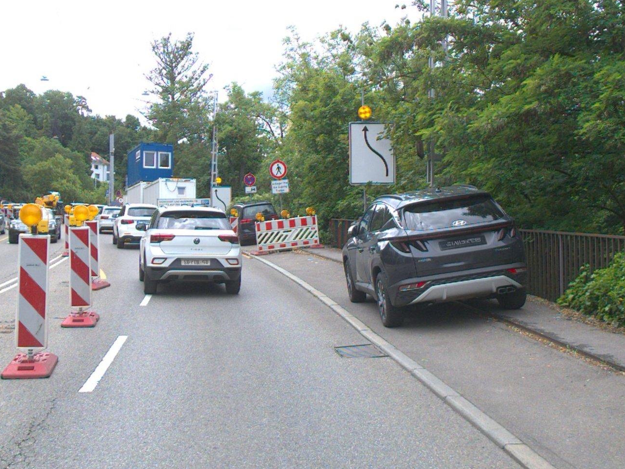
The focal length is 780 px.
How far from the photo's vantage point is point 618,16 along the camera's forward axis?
42.0 feet

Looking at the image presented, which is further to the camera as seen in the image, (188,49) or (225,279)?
(188,49)

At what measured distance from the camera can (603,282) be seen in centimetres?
924

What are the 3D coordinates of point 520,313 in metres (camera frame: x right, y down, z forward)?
(2.61, 0.94, 10.10)

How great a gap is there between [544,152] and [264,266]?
444 inches

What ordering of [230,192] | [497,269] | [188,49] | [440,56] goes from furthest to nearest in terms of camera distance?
[188,49] → [230,192] → [440,56] → [497,269]

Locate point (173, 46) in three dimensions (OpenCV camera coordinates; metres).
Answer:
(-12.52, -16.19, 69.65)

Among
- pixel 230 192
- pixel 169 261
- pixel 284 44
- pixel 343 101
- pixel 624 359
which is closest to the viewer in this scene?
pixel 624 359

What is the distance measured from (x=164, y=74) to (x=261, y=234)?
4214cm

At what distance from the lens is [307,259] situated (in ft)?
74.2

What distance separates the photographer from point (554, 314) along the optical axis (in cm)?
988

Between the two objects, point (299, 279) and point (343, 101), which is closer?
point (299, 279)

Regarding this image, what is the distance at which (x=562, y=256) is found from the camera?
11234 millimetres

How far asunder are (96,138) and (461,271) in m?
5.14

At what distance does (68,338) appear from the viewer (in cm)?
929

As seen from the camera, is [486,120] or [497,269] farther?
[486,120]

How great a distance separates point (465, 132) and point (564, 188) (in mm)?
4432

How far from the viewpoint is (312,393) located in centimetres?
684

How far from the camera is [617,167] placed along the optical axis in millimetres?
11111

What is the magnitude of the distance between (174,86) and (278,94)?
2516 cm

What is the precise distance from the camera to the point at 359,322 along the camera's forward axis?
10.8 meters

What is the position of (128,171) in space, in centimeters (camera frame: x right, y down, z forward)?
(-1498, -488, 6296)

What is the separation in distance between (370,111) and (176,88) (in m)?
35.6
